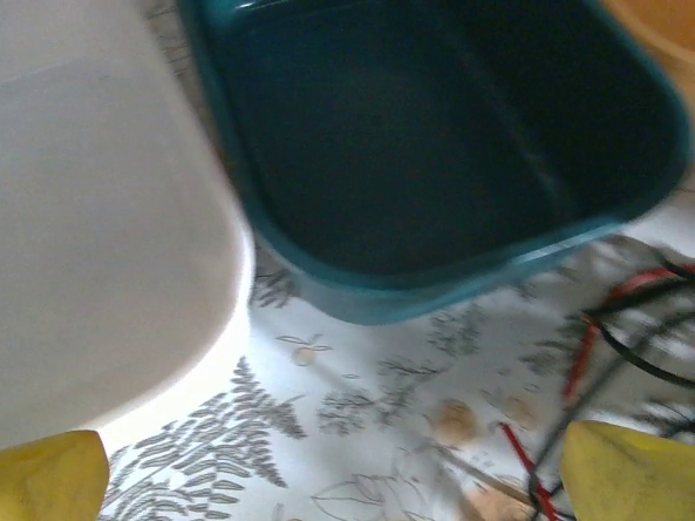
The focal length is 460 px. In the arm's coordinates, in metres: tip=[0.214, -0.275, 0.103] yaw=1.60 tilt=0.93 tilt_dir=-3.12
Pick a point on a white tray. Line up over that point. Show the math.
White tray: pixel (62, 235)
Going straight down, the gripper lands at: (328, 480)
Gap right in the image ≈ -0.126 m
Gap up in the image ≈ 0.108 m
Image right, in the arm's axes = (cos(yaw), sin(yaw)) = (cos(1.60), sin(1.60)) = (-0.029, 1.000)
Image up, in the arm's axes = (-sin(yaw), cos(yaw)) = (-1.000, -0.029)
Move = gap right × image right + gap up × image up = -0.126 × (-0.029, 1.000) + 0.108 × (-1.000, -0.029) = (-0.104, -0.129) m
Target = tip + move = (0.214, -0.275) + (-0.104, -0.129) = (0.110, -0.404) m
Distance to move = √((-0.104)² + (-0.129)²) = 0.166 m
Lined up to begin with (within 0.02 m)? 0.166 ≥ 0.02, so no
